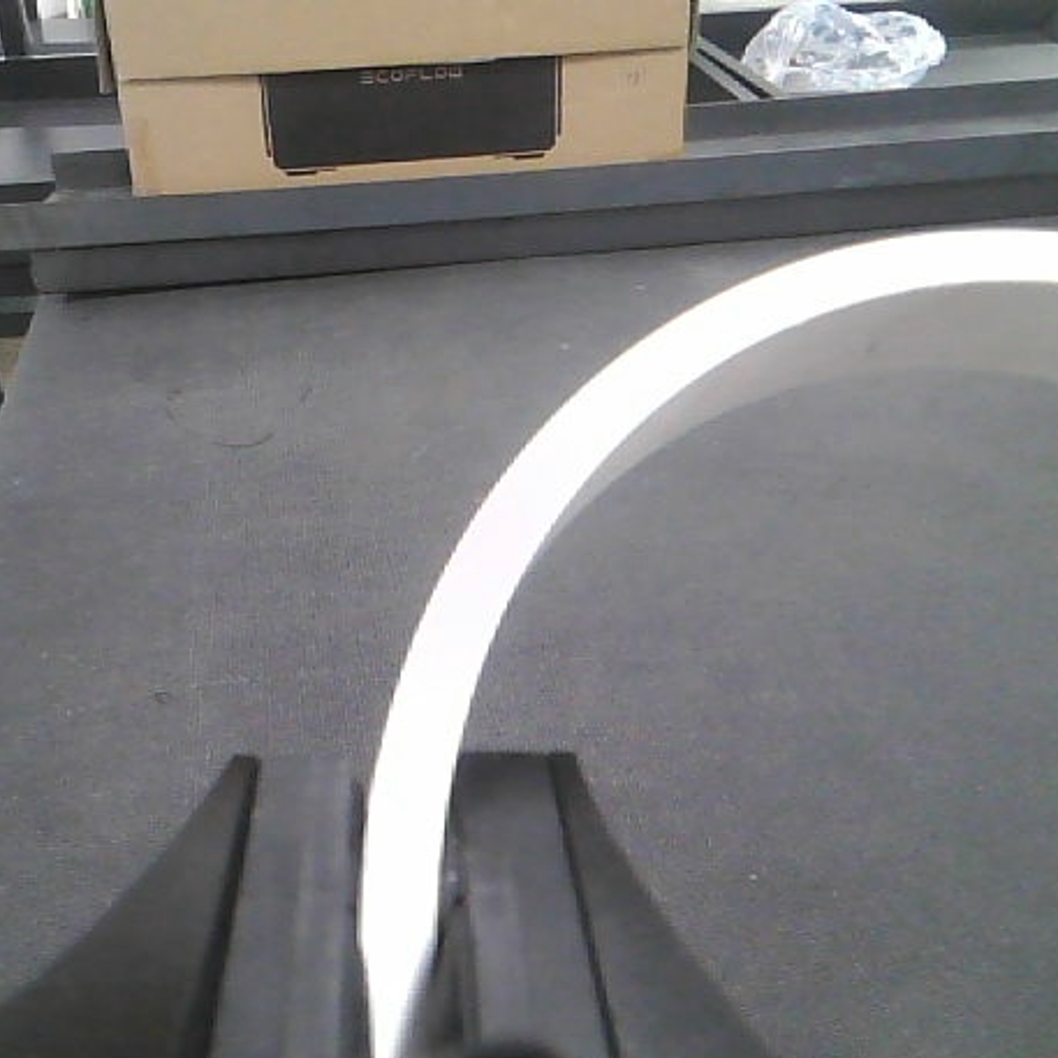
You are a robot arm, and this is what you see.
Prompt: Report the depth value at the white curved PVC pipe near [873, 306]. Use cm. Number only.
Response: 12.3

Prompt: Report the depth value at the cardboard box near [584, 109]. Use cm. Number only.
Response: 92.7

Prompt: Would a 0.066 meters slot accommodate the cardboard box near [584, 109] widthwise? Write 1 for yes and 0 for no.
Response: 0

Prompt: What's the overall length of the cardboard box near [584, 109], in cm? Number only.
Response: 44.9

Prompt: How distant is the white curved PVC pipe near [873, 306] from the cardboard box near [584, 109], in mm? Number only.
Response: 865

